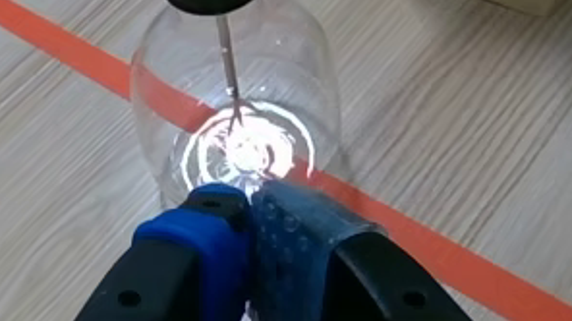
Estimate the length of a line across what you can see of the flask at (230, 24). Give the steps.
Real size: about 6.9 cm
Opposite edges: (143, 38), (308, 12)
Size in pixels = sqrt((308 - 143)^2 + (38 - 12)^2) = 167 px
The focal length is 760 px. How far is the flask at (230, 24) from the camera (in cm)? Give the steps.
Distance from the camera = focal length * real size / size in pixels = 760 * 6.9 / 167 = 31.4 cm
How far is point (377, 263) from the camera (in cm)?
9.8
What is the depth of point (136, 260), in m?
0.102
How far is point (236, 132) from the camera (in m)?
0.318
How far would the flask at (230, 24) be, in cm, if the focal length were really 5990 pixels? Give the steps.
Distance from the camera = focal length * real size / size in pixels = 5990 * 6.9 / 167 = 247.5 cm
